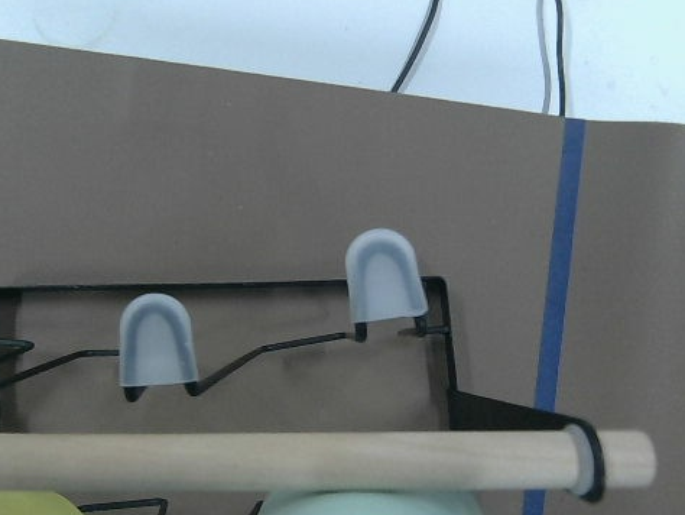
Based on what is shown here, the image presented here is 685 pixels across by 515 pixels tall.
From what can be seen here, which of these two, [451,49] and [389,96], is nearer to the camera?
[389,96]

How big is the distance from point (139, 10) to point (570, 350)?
1.101 ft

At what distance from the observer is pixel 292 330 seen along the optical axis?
338mm

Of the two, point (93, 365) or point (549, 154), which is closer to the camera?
point (93, 365)

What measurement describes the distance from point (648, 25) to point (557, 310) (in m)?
0.226

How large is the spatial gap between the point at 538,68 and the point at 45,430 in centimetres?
36.5

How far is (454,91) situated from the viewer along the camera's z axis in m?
0.443

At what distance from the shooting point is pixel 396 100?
14.05 inches

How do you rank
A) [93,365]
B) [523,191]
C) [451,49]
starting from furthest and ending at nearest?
[451,49]
[523,191]
[93,365]

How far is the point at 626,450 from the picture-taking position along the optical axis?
164 mm

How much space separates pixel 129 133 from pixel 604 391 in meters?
0.275

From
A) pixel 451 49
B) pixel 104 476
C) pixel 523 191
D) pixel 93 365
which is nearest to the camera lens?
pixel 104 476

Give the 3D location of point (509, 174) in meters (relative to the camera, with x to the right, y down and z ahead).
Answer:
(0.086, -0.043, 0.354)

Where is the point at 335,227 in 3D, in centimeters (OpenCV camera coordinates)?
(-0.3, -1.5, 34.6)

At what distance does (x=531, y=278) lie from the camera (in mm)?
347

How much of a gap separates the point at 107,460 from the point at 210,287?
182 mm

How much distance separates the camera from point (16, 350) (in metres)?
0.324

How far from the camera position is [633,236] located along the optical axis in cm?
35.0

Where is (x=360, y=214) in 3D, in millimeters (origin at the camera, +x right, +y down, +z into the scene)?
(9, -22, 348)

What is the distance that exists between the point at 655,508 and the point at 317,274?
20.2cm

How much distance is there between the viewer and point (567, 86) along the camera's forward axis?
447 mm

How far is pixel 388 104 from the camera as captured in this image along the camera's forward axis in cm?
35.6

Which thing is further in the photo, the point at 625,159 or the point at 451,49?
the point at 451,49
